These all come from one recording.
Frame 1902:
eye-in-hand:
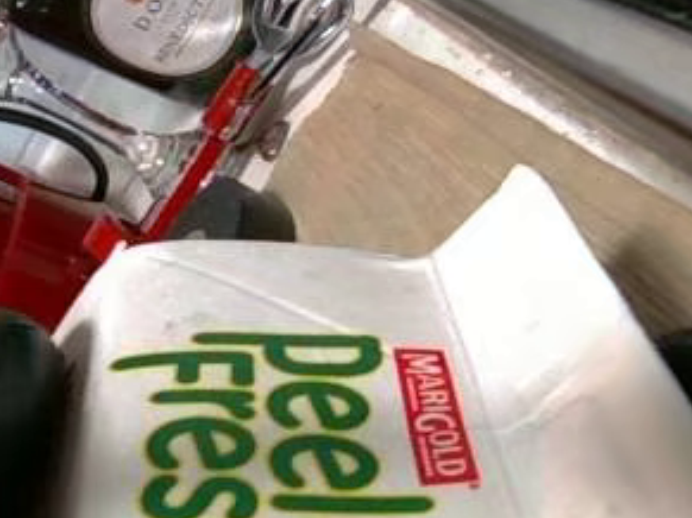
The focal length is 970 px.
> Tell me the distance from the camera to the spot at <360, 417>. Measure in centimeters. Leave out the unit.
8.7
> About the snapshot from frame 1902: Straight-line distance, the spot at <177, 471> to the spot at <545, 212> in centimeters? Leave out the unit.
5.4
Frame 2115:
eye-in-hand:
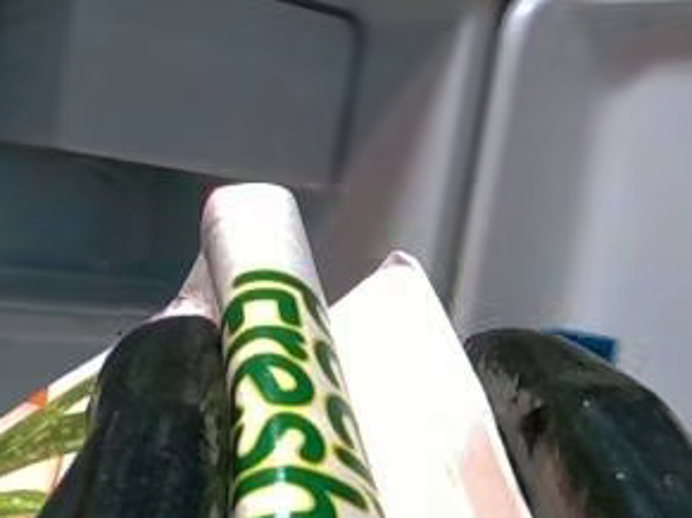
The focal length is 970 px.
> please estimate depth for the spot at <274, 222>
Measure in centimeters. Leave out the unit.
10.9
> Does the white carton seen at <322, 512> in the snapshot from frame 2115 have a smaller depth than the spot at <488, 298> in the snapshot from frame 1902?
Yes.
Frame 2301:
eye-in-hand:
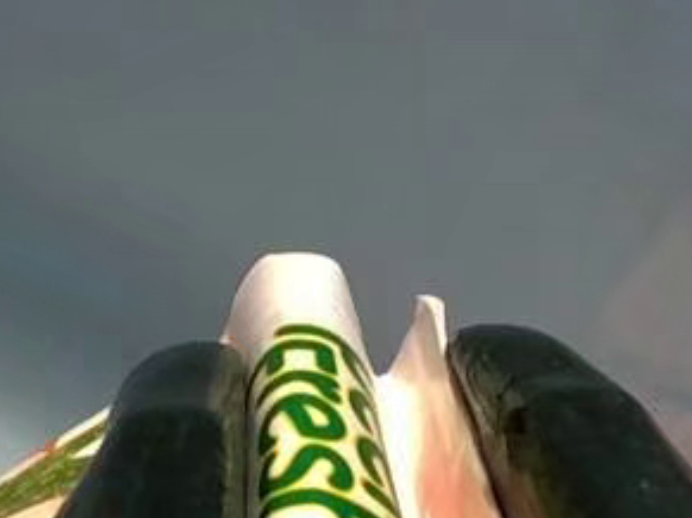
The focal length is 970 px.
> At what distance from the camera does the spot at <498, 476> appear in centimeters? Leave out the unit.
7.8
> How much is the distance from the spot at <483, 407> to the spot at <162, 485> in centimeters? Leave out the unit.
3.0
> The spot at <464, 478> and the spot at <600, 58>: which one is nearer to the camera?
spot at <464, 478>
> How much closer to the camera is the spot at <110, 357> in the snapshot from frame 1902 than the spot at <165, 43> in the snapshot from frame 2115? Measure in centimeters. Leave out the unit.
41.9
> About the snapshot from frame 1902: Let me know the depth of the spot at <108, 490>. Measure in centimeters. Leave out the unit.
7.5
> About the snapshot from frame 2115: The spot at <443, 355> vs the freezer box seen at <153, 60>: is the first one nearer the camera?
Yes.
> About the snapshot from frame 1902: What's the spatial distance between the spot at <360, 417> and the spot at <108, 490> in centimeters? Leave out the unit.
2.4
